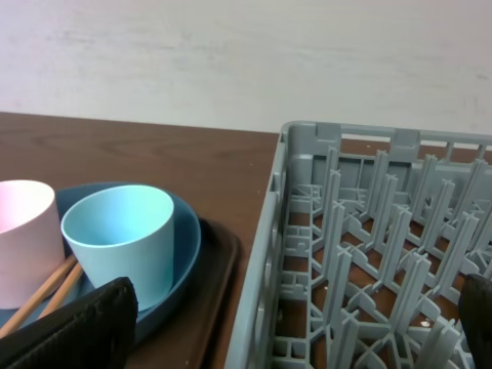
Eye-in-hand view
Query: If this photo were flipped horizontally, which side of the light blue cup near 116,224 would the pink cup near 13,241 appear on, left or right?
a) left
b) right
Result: b) right
Query: Should someone who says the light blue cup near 116,224 appears left of the gripper in the wrist camera view be corrected?
a) no
b) yes
Result: a) no
Query: If the gripper's lateral error is its position minus the pink cup near 13,241's, with rightward positive in the camera view, is that error negative or positive?
a) positive
b) negative
Result: a) positive
